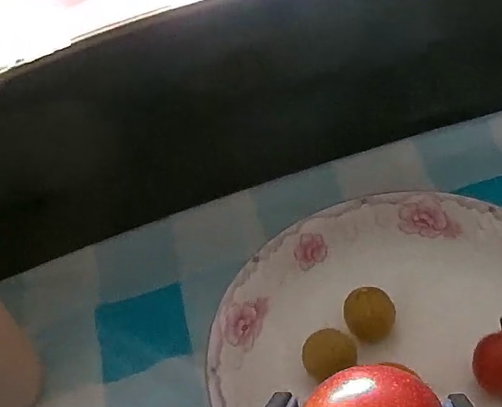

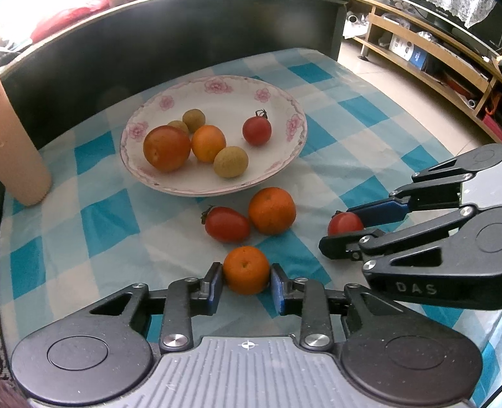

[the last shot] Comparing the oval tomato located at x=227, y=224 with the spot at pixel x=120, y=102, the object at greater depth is the spot at pixel x=120, y=102.
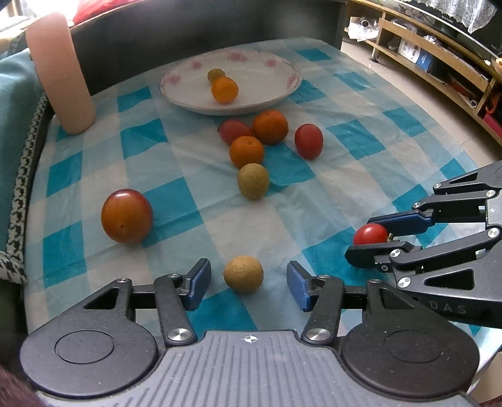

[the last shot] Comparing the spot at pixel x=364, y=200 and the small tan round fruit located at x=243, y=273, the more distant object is the spot at pixel x=364, y=200.
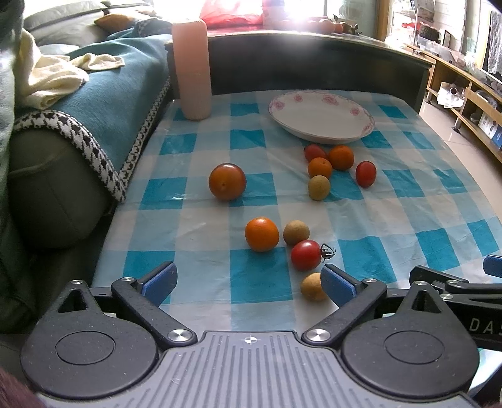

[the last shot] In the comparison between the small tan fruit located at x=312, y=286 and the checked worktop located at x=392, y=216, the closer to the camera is the small tan fruit.
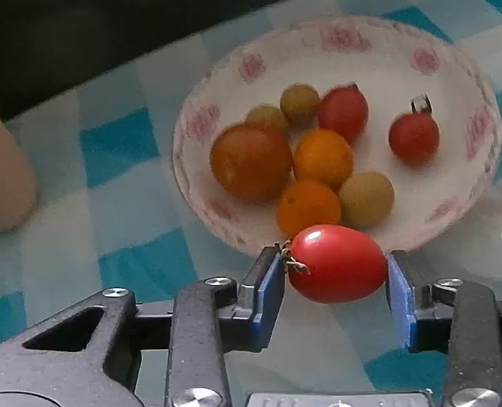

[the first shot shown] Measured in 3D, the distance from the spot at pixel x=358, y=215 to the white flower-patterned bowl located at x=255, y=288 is 7.0 centimetres.
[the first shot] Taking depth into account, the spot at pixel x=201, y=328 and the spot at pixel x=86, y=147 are 12.7 centimetres apart.
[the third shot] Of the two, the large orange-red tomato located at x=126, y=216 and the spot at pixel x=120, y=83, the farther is the spot at pixel x=120, y=83.
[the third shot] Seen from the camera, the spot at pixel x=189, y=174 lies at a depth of 21.6 centimetres.
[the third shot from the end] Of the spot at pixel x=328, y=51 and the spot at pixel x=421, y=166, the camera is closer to the spot at pixel x=421, y=166.
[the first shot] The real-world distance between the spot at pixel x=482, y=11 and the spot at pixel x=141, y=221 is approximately 25.6 centimetres.
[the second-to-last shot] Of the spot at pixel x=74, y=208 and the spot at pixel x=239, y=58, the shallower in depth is the spot at pixel x=74, y=208.
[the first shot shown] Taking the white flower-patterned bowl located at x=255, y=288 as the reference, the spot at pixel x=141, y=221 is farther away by 9.0 centimetres.
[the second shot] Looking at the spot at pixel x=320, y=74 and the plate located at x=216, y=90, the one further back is the spot at pixel x=320, y=74.
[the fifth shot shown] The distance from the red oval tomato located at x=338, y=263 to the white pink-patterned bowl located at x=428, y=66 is 18.9 centimetres.
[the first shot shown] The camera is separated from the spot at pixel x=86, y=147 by 33.3 centimetres.
